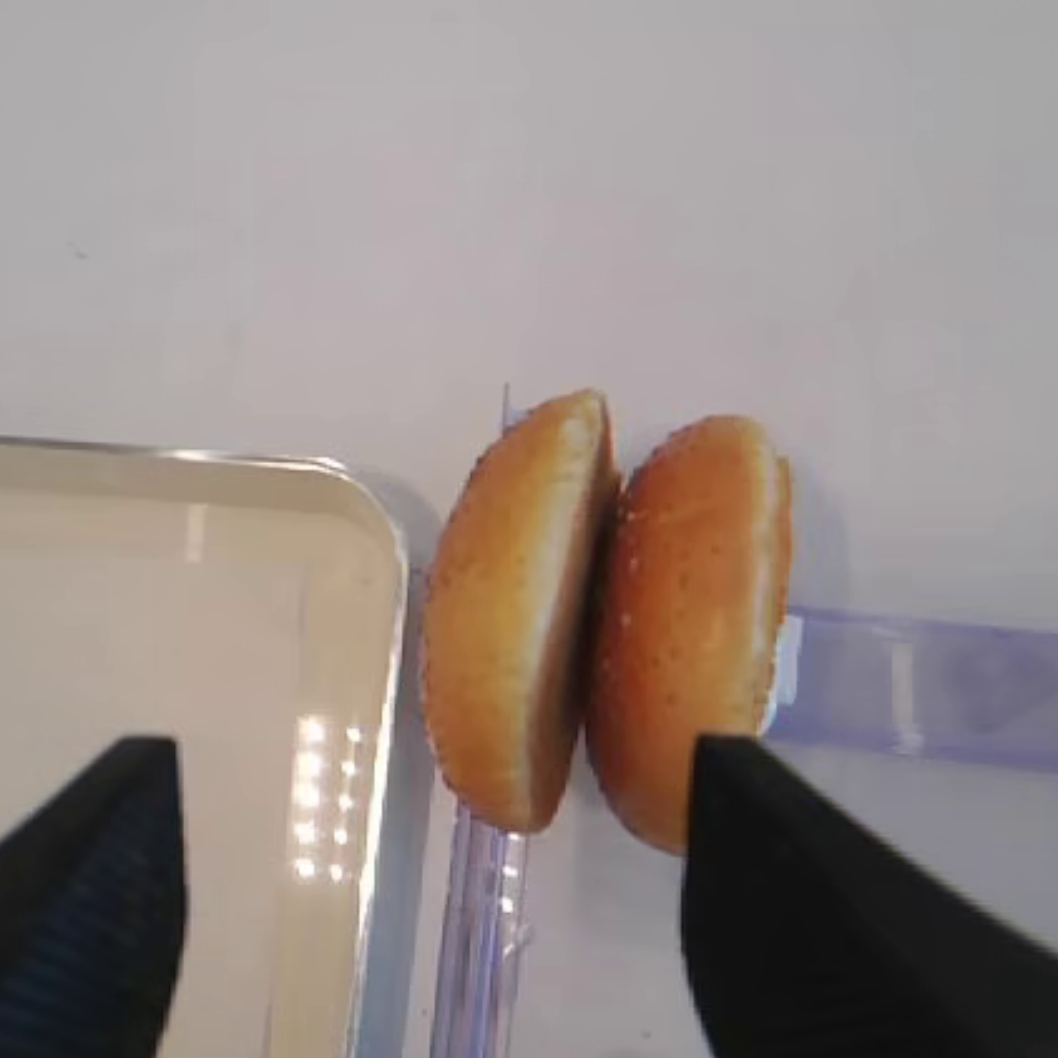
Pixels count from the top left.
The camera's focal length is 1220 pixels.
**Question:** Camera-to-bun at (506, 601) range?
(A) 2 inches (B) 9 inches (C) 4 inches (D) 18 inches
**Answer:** (B)

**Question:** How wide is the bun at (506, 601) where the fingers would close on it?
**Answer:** 1 inch

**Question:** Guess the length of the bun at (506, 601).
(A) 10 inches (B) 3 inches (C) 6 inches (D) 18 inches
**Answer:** (B)

